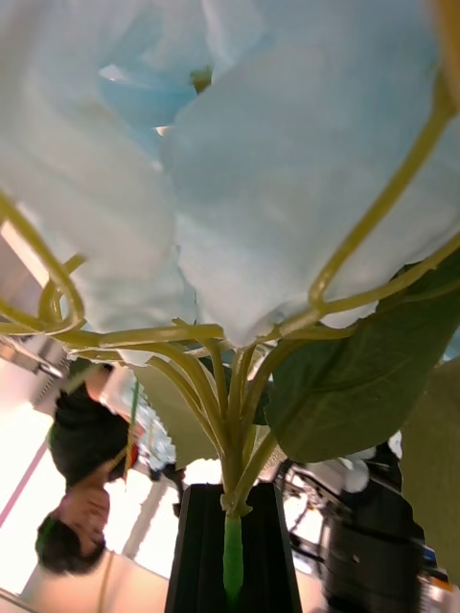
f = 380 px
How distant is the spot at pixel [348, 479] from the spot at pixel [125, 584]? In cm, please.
404.4 cm
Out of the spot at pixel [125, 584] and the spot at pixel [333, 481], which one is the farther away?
The spot at pixel [125, 584]
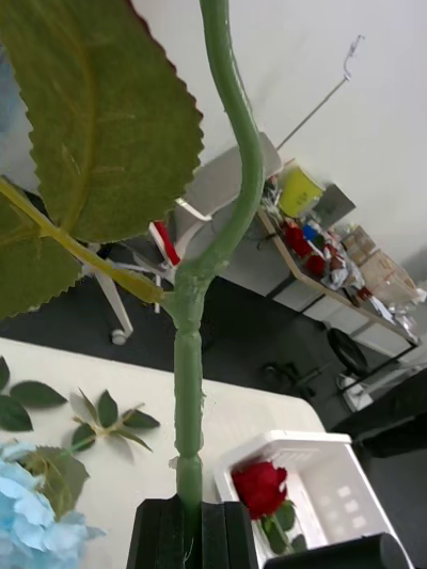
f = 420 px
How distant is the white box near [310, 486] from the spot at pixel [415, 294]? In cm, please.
244.8 cm
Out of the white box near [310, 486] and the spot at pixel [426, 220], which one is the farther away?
The spot at pixel [426, 220]
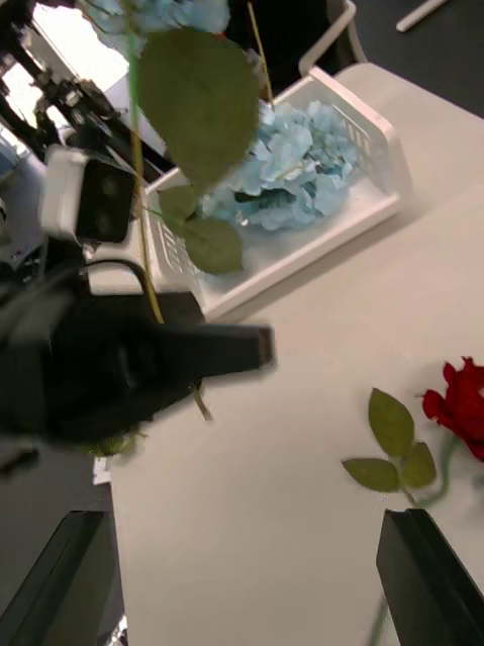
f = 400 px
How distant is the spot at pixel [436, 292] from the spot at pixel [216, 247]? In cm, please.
31.0 cm
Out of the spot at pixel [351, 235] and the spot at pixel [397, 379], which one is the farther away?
The spot at pixel [351, 235]
